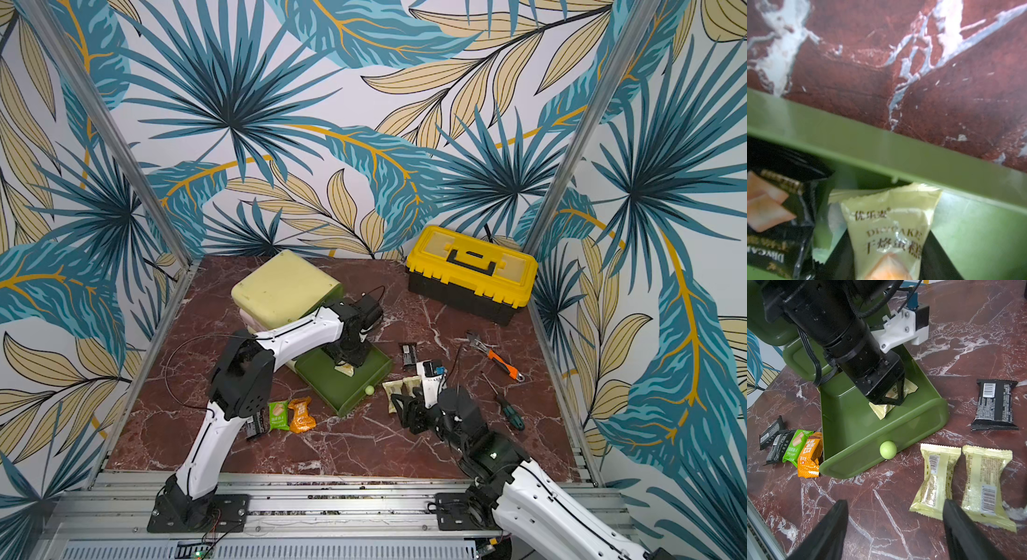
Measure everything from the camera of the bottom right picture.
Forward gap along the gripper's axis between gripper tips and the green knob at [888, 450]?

approx. 113 mm

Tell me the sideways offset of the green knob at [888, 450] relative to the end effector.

left by 10 mm

